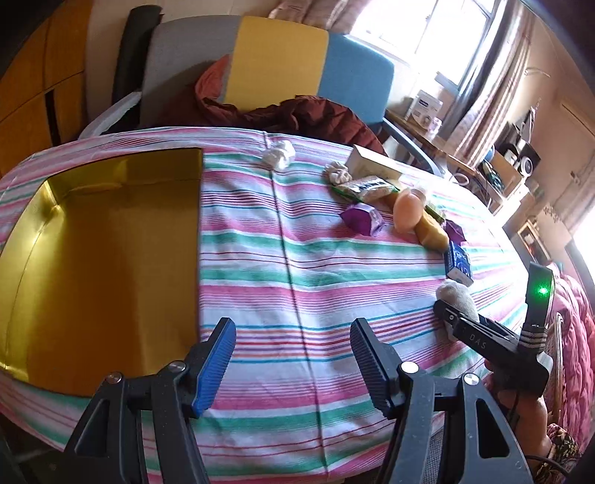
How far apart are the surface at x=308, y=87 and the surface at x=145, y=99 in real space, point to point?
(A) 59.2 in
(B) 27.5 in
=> B
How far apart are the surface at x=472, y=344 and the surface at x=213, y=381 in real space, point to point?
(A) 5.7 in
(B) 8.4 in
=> B
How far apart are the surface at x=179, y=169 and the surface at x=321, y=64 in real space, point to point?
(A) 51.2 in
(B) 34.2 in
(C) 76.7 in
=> B
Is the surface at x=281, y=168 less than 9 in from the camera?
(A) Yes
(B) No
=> B
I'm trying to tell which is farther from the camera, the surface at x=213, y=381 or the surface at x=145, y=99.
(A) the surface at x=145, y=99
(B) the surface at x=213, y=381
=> A
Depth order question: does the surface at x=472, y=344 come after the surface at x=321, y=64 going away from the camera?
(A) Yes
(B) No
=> B
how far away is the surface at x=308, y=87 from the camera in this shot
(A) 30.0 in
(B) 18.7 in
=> A
